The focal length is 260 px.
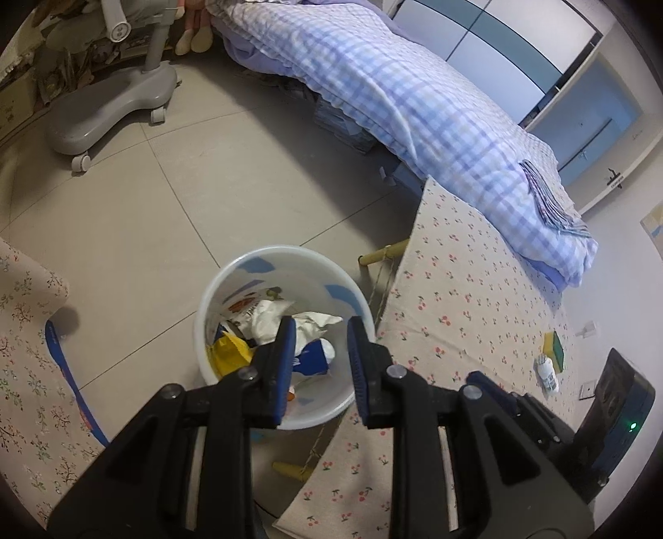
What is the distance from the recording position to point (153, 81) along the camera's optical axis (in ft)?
1.972

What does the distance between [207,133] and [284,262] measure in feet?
2.275

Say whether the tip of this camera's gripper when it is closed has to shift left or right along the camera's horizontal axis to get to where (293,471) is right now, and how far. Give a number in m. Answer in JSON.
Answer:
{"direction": "left", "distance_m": 0.046}

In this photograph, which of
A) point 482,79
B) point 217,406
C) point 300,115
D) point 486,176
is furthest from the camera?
point 482,79

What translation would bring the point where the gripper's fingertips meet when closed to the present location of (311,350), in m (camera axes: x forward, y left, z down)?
(0.140, 0.010, 0.064)

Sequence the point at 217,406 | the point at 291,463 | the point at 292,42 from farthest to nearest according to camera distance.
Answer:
the point at 292,42, the point at 291,463, the point at 217,406

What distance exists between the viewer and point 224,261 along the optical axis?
557 mm

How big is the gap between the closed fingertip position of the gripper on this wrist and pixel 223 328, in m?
0.165

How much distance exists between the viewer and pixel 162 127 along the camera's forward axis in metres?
0.663

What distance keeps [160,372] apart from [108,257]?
0.968 feet

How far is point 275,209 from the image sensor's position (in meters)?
0.673

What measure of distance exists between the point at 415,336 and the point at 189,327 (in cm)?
43.0

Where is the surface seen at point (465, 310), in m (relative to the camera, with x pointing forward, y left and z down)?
(0.312, -0.203, 0.070)

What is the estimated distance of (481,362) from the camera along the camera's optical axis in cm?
28.1

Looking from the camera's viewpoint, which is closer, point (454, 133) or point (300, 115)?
point (454, 133)

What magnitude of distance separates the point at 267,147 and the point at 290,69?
0.292 m

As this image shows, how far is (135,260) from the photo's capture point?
473 millimetres

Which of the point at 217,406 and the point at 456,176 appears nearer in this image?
the point at 217,406

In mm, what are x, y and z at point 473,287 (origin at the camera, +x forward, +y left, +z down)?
(338, -231, 42)

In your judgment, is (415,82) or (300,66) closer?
(415,82)

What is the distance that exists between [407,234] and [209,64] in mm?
1280

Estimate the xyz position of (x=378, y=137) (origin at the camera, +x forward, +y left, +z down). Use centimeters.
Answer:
(59.2, -14.7, -31.7)

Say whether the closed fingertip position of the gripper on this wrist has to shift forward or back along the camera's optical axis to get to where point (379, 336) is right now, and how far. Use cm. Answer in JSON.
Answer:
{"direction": "forward", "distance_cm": 13.9}

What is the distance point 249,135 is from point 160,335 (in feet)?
2.217

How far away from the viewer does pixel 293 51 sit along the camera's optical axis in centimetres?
59.4

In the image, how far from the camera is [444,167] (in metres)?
0.503

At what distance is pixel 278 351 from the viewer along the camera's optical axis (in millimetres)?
92
